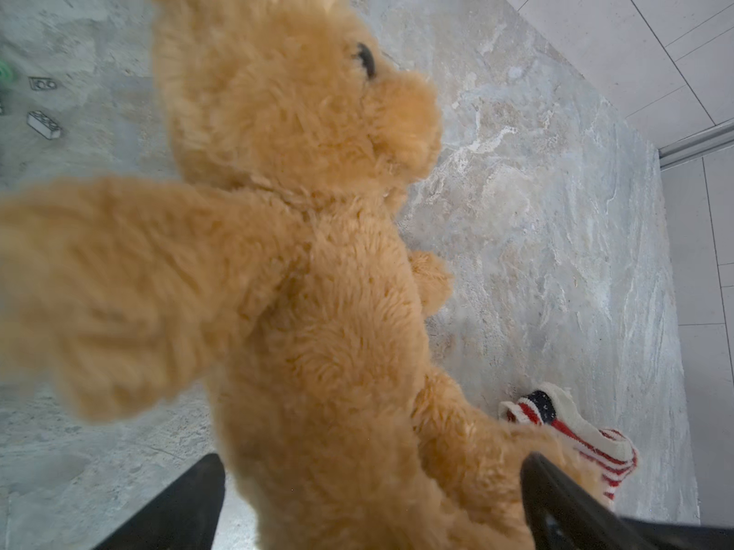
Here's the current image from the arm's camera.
Find which of pixel (506,484) and pixel (490,214) lies farther from the camera.
pixel (490,214)
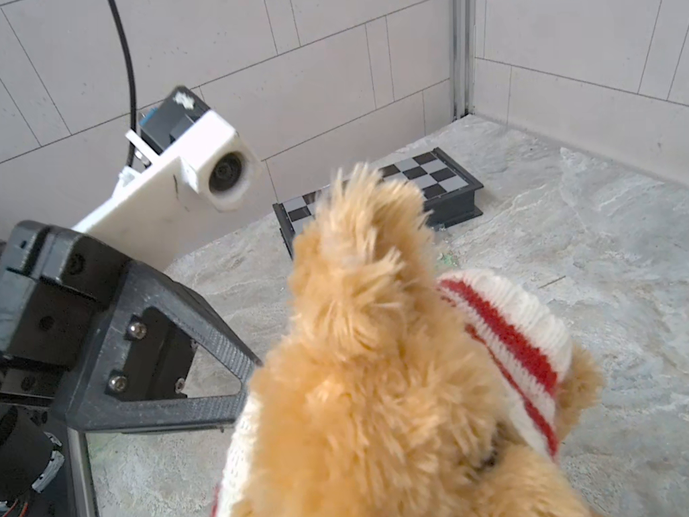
Find which of pixel (41,466) and pixel (104,178) lies farther from the camera.
pixel (104,178)
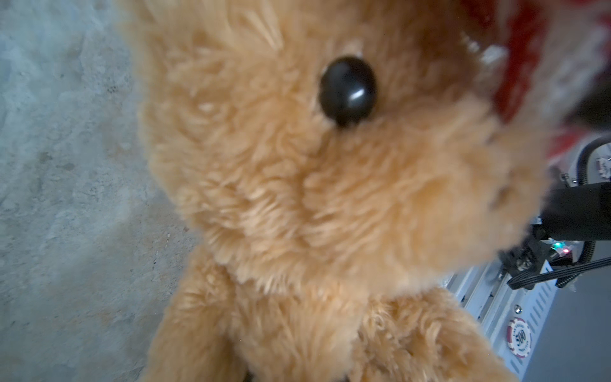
Find which of pixel (281,153) and pixel (44,79) lies farther from the camera.
pixel (44,79)
